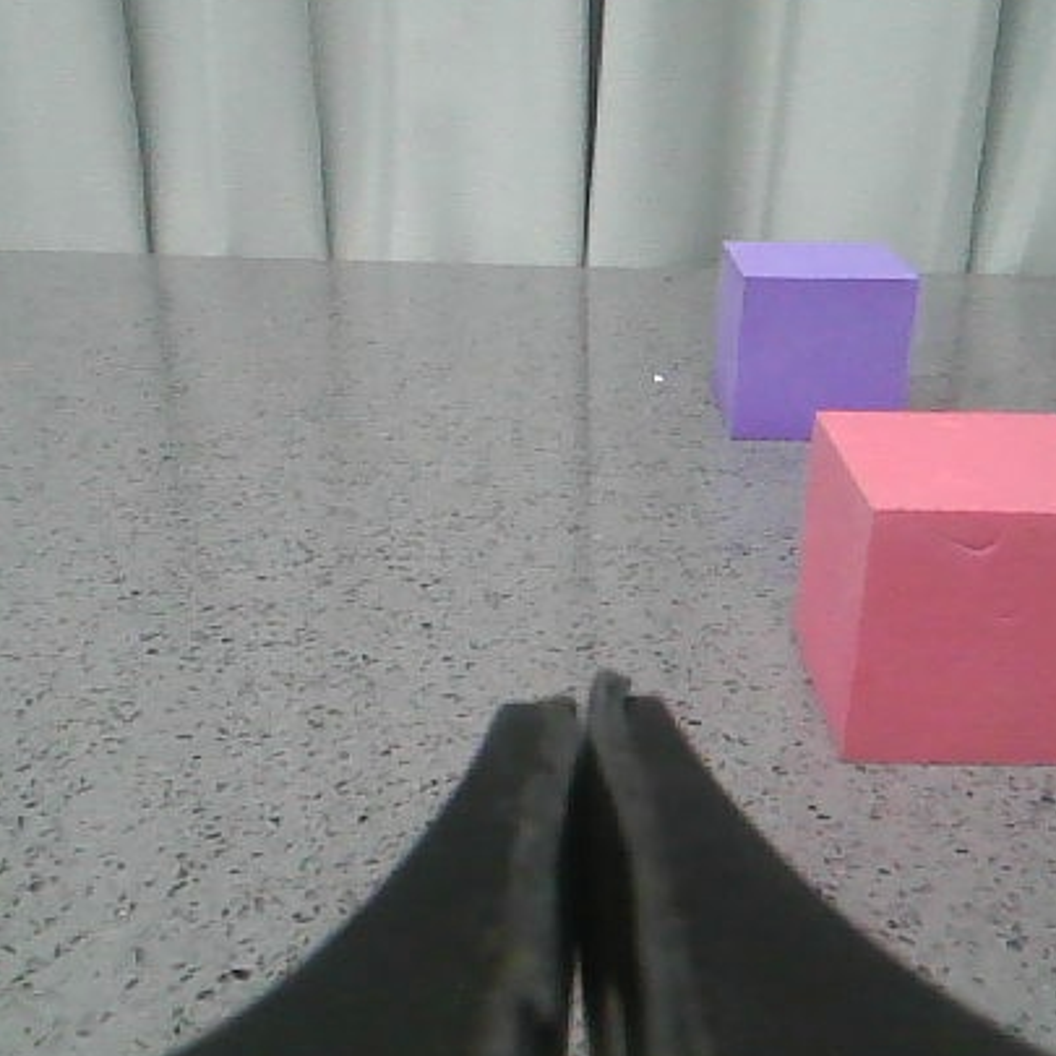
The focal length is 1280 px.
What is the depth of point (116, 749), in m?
0.277
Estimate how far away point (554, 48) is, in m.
0.666
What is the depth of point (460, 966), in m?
0.074
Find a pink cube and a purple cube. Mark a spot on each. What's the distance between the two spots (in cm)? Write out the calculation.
Pink cube: pixel (979, 546), depth ≈ 25.8 cm
Purple cube: pixel (812, 311), depth ≈ 44.5 cm
Difference in the image plane ≈ 7.3 cm
Depth difference = 44.5 − 25.8 = 18.7 cm
Distance = √(difference in the image plane² + depth difference²) = √(7.3² + 18.7²) = 20.1 cm
